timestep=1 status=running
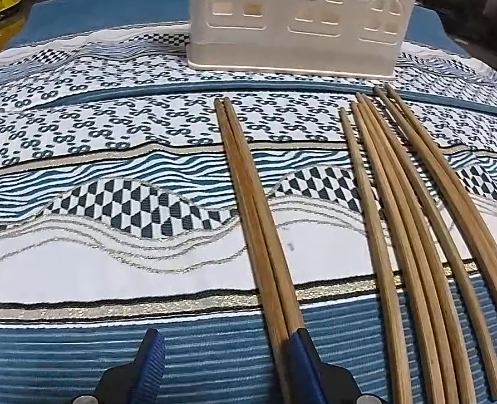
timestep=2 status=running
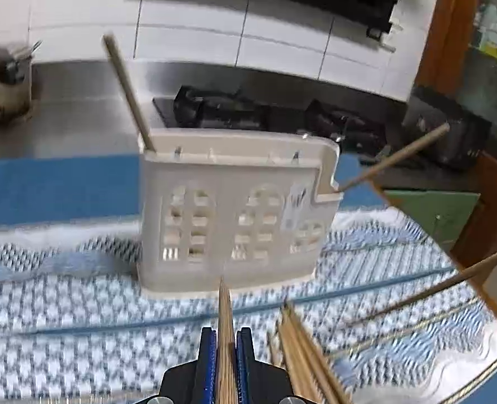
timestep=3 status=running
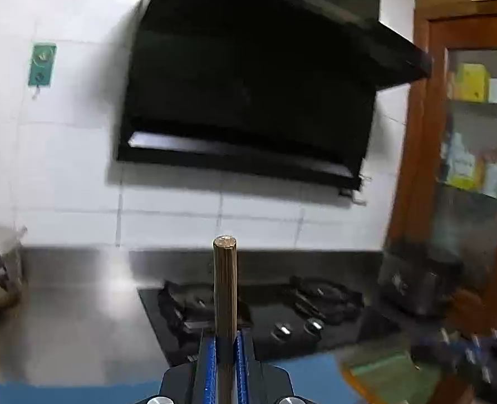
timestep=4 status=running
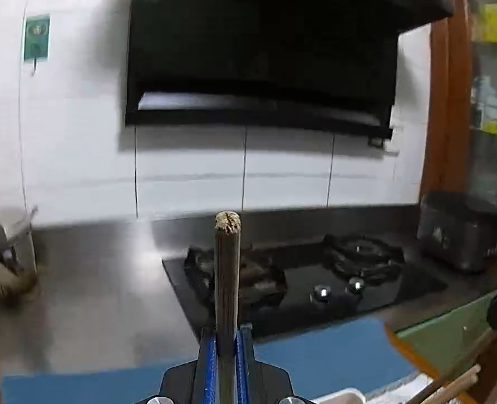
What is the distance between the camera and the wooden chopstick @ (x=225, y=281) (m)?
0.096 meters
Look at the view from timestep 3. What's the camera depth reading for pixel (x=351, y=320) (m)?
0.994 meters
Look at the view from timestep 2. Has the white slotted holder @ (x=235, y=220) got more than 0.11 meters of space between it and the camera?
yes
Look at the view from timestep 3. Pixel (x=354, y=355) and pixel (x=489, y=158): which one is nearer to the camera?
pixel (x=354, y=355)
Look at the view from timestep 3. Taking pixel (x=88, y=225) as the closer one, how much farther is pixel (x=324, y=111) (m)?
0.191 meters
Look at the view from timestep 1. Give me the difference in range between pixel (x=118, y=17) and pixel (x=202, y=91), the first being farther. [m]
0.116 meters
